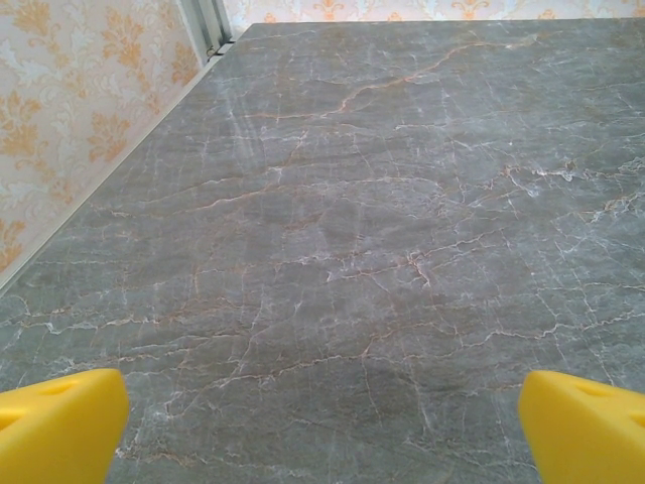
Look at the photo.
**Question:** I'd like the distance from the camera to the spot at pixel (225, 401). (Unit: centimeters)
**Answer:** 16.9 cm.

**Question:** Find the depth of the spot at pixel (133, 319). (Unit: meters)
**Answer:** 0.203 m.

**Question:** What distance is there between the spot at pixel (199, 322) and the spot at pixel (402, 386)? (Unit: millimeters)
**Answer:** 102 mm.

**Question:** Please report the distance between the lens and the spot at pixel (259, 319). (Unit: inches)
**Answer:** 7.6 in.

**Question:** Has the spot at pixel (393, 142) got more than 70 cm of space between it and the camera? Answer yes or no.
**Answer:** No.

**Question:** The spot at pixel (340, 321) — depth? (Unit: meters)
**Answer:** 0.187 m.

